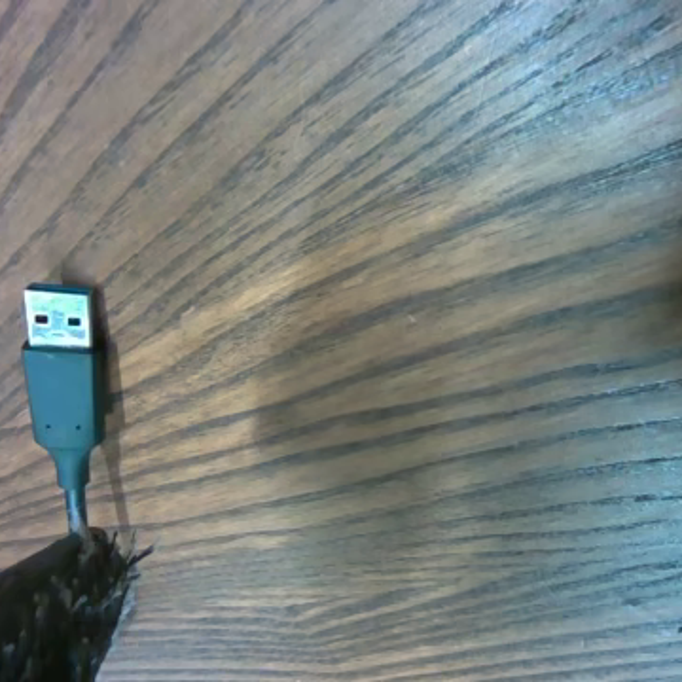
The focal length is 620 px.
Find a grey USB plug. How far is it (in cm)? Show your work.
Location: (59, 353)
Endpoints: (31, 409), (103, 409)
Apparent size = 103 − 31 = 72 px
Physical size ≈ 1.6 cm
Distance = focal length × physical size / apparent size = 620 × 1.6 / 72 = 13.8 cm
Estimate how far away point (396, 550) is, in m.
0.129
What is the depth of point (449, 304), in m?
0.100
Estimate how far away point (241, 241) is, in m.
0.111
